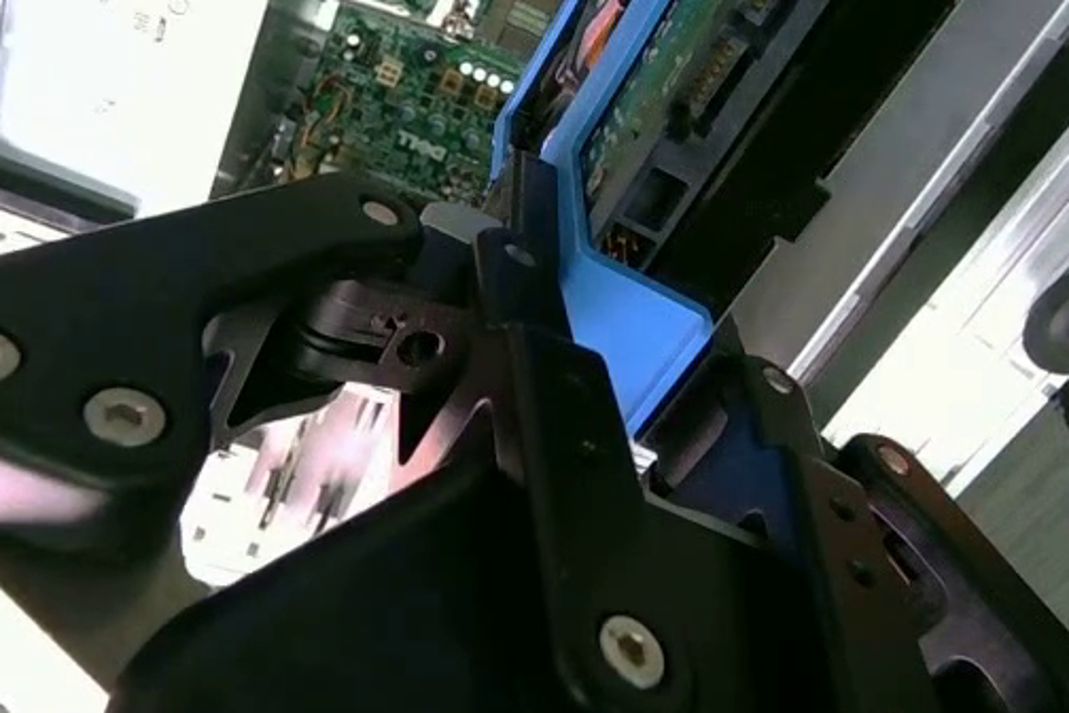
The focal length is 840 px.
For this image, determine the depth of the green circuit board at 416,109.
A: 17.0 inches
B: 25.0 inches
A
